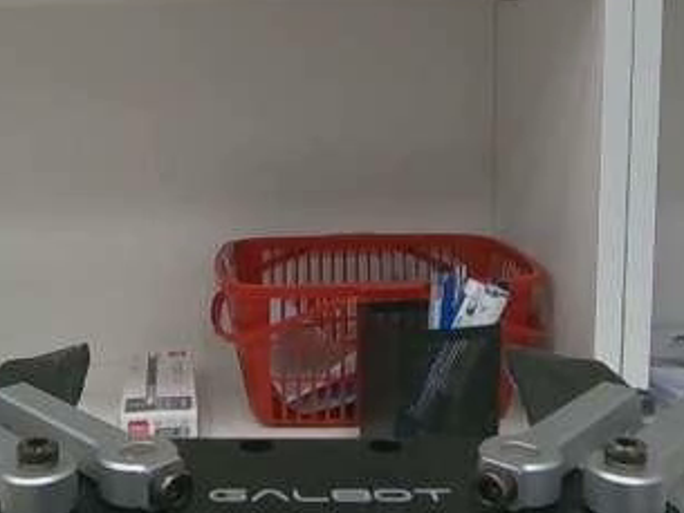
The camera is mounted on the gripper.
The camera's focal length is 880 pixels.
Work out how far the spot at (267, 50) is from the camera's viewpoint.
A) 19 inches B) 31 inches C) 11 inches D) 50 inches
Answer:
B
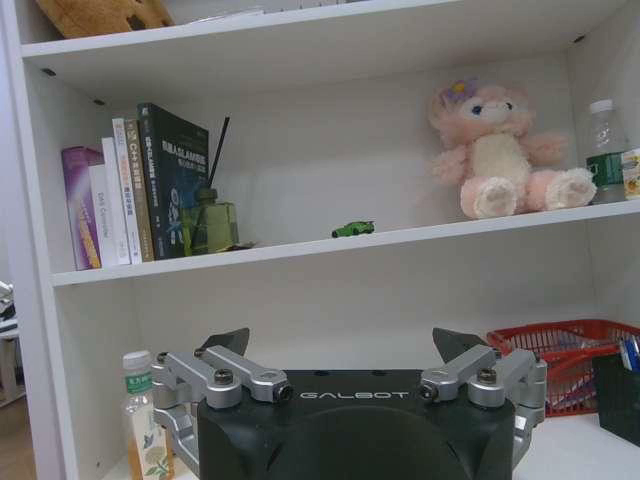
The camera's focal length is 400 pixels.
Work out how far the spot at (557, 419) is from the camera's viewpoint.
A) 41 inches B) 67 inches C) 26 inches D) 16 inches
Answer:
C
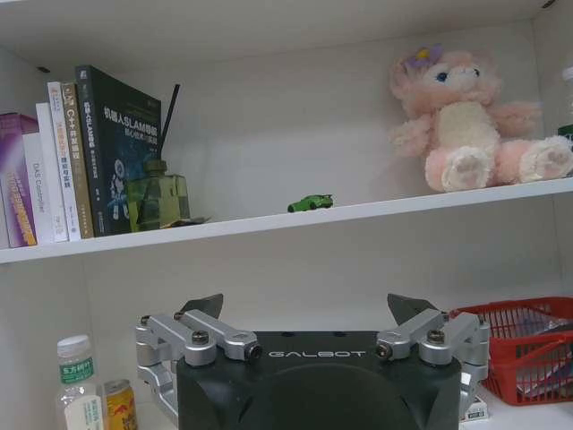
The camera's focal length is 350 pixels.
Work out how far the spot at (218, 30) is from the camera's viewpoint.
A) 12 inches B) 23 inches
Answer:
B
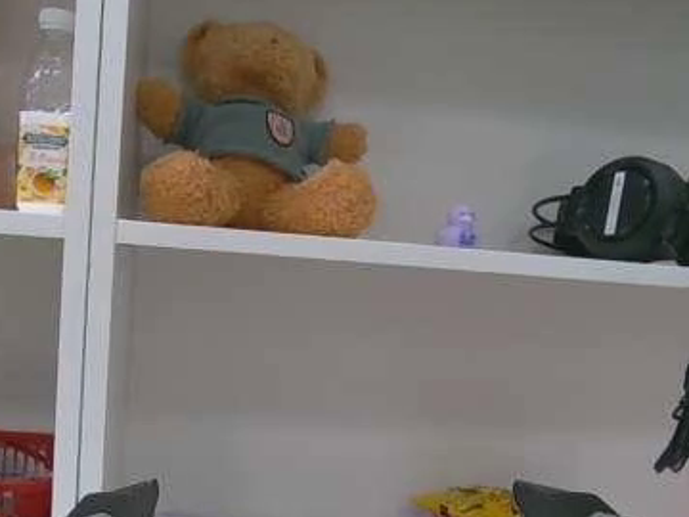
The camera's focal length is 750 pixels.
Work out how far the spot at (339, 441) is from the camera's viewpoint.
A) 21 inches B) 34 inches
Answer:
B
